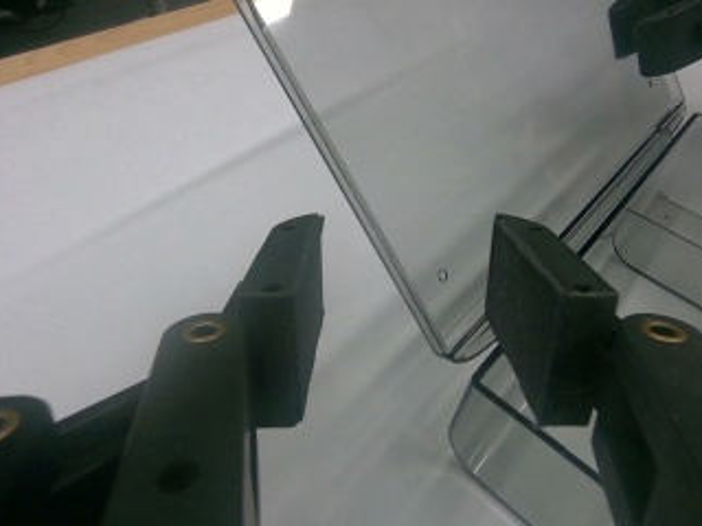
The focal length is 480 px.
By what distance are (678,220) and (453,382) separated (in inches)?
5.85

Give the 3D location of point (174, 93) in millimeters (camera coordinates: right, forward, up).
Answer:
(-98, 268, 95)

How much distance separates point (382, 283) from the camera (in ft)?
0.61

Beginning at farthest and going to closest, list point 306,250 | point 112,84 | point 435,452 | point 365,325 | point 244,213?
point 112,84 > point 244,213 > point 365,325 > point 435,452 > point 306,250

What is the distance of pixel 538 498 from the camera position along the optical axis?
0.388 ft

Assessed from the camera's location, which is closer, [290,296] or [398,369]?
[290,296]

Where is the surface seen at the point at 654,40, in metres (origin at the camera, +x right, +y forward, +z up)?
(0.119, 0.180, 0.088)

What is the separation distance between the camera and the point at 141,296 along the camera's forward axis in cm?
17.7

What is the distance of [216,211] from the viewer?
0.21 meters

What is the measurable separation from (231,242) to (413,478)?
0.375 feet

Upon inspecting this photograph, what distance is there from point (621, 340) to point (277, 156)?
0.19 metres

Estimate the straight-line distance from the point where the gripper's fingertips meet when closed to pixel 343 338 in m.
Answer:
0.06

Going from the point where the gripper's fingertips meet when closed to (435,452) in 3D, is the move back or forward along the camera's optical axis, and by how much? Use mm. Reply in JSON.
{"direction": "forward", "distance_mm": 32}

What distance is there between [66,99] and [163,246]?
12.7cm

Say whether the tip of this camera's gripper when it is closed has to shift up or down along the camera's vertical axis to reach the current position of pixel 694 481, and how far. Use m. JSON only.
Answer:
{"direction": "down", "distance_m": 0.016}

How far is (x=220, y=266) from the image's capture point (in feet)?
0.62

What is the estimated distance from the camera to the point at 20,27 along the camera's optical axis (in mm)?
1678

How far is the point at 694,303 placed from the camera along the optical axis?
18.4cm

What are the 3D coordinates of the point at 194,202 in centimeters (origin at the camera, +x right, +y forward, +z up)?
(-6.9, 21.1, 2.6)

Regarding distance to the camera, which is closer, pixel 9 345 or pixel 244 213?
pixel 9 345

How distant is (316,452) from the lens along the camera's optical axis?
0.14 m

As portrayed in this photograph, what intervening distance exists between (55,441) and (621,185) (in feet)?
0.57

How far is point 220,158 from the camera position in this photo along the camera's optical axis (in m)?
0.23

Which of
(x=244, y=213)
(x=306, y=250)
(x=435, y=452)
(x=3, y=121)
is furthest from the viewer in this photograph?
(x=3, y=121)

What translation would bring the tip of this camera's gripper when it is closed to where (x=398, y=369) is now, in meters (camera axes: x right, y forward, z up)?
(0.000, 0.051, -0.030)

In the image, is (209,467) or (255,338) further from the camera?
(255,338)

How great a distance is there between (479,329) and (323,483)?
2.50 inches
